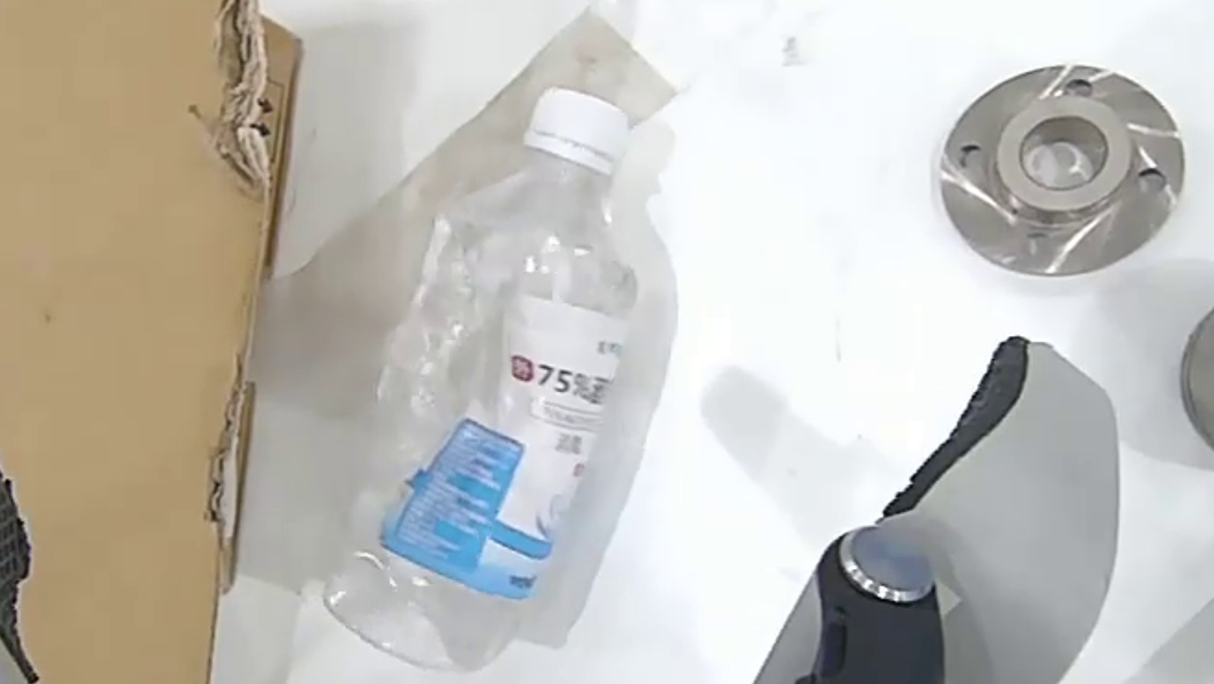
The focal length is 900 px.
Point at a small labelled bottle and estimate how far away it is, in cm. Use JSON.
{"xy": [494, 396], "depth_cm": 27.4}
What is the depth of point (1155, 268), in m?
0.23
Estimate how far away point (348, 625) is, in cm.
34.2
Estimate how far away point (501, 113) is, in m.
0.33
